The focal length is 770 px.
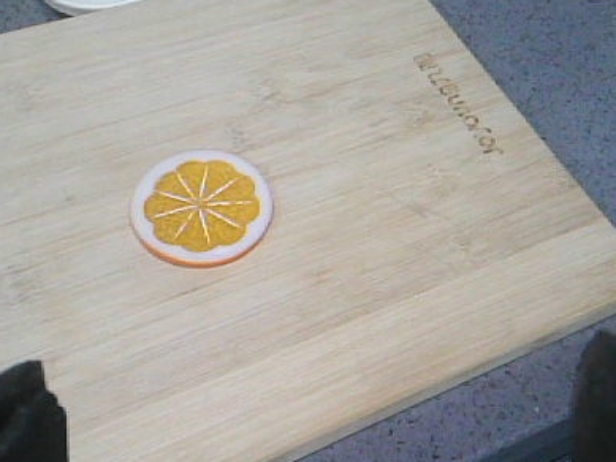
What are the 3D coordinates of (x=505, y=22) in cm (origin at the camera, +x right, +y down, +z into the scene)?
(10.5, -11.1, 41.4)

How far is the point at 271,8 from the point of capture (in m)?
0.397

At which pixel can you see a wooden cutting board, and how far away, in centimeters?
(353, 179), 33.6 centimeters

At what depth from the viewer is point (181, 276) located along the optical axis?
30.3 cm

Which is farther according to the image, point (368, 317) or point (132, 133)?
point (132, 133)

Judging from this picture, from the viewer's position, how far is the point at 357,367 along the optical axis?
0.935ft

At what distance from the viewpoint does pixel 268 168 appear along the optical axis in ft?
1.103

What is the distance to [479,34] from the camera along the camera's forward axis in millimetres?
409

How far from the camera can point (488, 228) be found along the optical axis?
32.4 centimetres

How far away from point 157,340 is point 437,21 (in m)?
0.221

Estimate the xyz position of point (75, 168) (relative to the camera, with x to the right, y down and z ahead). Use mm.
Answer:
(-97, -26, 330)

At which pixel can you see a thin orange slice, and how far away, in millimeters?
[203, 209], 317 millimeters

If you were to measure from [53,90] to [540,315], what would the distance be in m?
0.232

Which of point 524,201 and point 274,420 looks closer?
point 274,420

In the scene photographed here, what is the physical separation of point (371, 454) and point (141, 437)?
3.19 inches

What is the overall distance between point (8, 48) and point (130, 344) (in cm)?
16.6

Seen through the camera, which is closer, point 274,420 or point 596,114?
point 274,420

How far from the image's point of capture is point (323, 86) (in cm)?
36.7

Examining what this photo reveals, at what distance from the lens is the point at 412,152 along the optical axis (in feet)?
1.135
